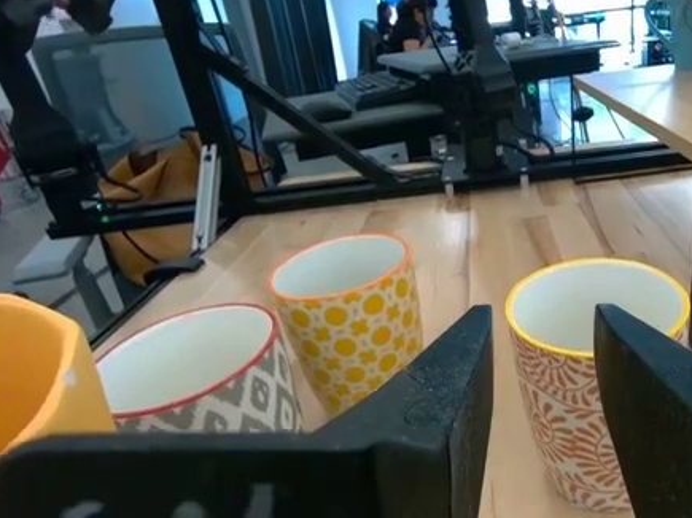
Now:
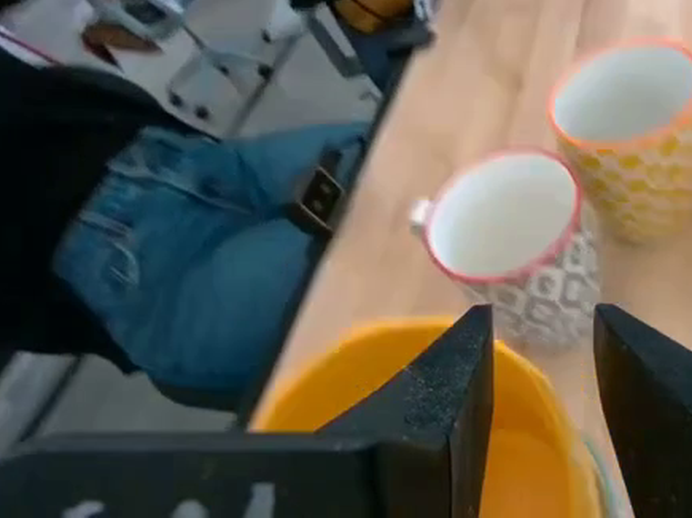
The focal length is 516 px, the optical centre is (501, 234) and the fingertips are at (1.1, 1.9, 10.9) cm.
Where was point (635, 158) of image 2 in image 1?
[341, 311]
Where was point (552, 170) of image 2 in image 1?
[253, 316]
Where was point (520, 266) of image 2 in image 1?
[183, 398]
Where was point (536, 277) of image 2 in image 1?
[202, 411]
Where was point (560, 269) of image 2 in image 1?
[237, 408]
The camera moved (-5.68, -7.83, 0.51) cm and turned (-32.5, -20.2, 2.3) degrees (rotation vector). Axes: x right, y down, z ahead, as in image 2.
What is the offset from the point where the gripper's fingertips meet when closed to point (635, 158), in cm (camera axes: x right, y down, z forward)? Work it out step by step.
Match in image 1: (341, 311)
Lens distortion: small
Without the rotation = (341, 311) rotated by (32.5, 20.2, -2.3) degrees = (525, 7)
Disparity in y = 7 - 158 = -151 px
Pixels from centre = 7 - 234 = -227 px
Depth = (focal length · move down - pixels from centre · move ahead) / disparity = (516 · (-7.83) - (-227) · 0.51) / (-151) = (-4040.28 - (-115.77)) / (-151) = -3924.51 / (-151) = 26.0 cm
Right of the camera = (x - centre x) · depth / focal length = (635 - 501) · 26.0 / 516 = 6.8 cm
Down from the camera = (y - centre y) · depth / focal length = (158 - 234) · 26.0 / 516 = -3.8 cm
Offset = (right, down, depth) - fingertips = (6.8, -3.8, 26.0) - (1.1, 1.9, 10.9) = (5.7, -5.7, 15.1) cm
If I closed now, would that point be between the fingertips? no
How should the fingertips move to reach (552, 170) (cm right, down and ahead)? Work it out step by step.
Match in image 1: (253, 316)
Lens distortion: small
Without the rotation = (253, 316) rotated by (32.5, 20.2, -2.3) degrees = (444, 20)
Disparity in y = 20 - 170 = -150 px
Pixels from centre = 20 - 234 = -214 px
Depth = (focal length · move down - pixels from centre · move ahead) / disparity = (516 · (-7.83) - (-214) · 0.51) / (-150) = (-4040.28 - (-109.14)) / (-150) = -3931.14 / (-150) = 26.2 cm
Right of the camera = (x - centre x) · depth / focal length = (552 - 501) · 26.2 / 516 = 2.6 cm
Down from the camera = (y - centre y) · depth / focal length = (170 - 234) · 26.2 / 516 = -3.2 cm
Offset = (right, down, depth) - fingertips = (2.6, -3.2, 26.2) - (1.1, 1.9, 10.9) = (1.5, -5.1, 15.3) cm
If I closed now, would that point be between the fingertips? no
